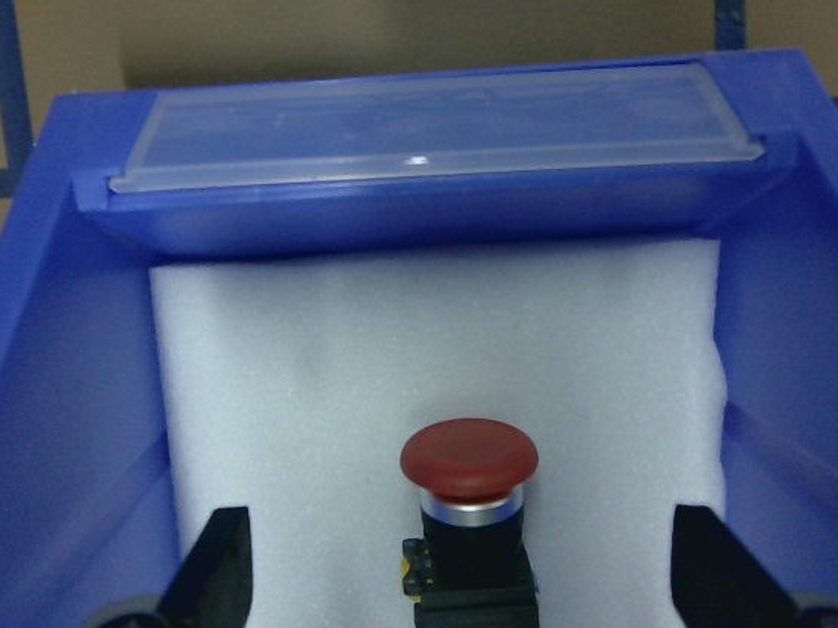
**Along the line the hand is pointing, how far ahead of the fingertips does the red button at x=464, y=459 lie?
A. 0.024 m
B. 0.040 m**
A

